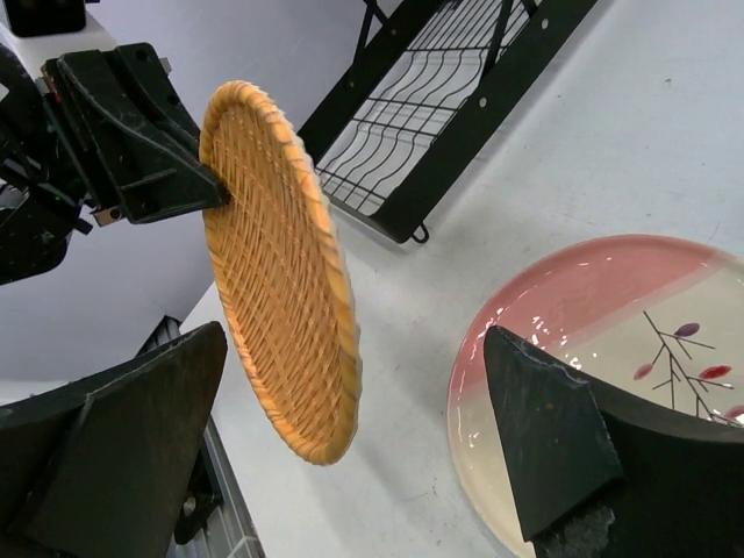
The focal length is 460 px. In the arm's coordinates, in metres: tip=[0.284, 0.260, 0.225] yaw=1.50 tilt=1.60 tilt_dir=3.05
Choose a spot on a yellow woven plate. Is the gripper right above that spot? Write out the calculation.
Yellow woven plate: pixel (277, 258)
Spot straight below the gripper: (353, 336)
Gap right in the image ≈ -0.055 m
Gap up in the image ≈ 0.072 m
Image right, in the arm's axes = (cos(yaw), sin(yaw)) = (cos(1.50), sin(1.50)) = (0.071, 0.997)
Image up, in the arm's axes = (-sin(yaw), cos(yaw)) = (-0.997, 0.071)
Move = gap right · image right + gap up · image up = -0.055 · (0.071, 0.997) + 0.072 · (-0.997, 0.071) = (-0.076, -0.050) m
Goal = tip + move = (0.284, 0.260) + (-0.076, -0.050) = (0.208, 0.210) m
Length of the move = √((-0.076)² + (-0.050)²) = 0.091 m
Lined up (within 0.02 m)? 0.091 ≥ 0.02, so no
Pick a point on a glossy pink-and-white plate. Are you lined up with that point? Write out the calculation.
Glossy pink-and-white plate: pixel (639, 310)
Spot straight below the gripper: (353, 336)
Gap right in the image ≈ 0.075 m
Gap up in the image ≈ 0.086 m
Image right, in the arm's axes = (cos(yaw), sin(yaw)) = (cos(1.50), sin(1.50)) = (0.071, 0.997)
Image up, in the arm's axes = (-sin(yaw), cos(yaw)) = (-0.997, 0.071)
Move = gap right · image right + gap up · image up = 0.075 · (0.071, 0.997) + 0.086 · (-0.997, 0.071) = (-0.080, 0.081) m
Goal = tip + move = (0.284, 0.260) + (-0.080, 0.081) = (0.204, 0.341) m
Length of the move = √((-0.080)² + 0.081²) = 0.114 m
Lined up (within 0.02 m)? 0.114 ≥ 0.02, so no
